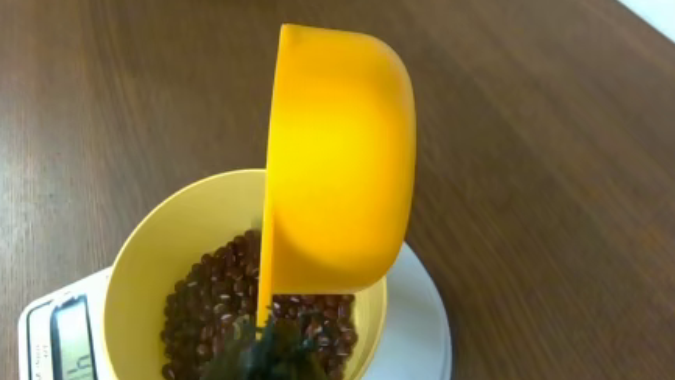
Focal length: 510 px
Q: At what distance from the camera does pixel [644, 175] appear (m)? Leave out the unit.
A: 0.335
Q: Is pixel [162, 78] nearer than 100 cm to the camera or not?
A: yes
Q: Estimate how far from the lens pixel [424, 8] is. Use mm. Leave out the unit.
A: 433
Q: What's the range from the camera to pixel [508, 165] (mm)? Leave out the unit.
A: 341
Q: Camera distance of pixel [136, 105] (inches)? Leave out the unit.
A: 15.1
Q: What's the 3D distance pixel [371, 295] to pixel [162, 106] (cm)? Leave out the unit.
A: 24.6
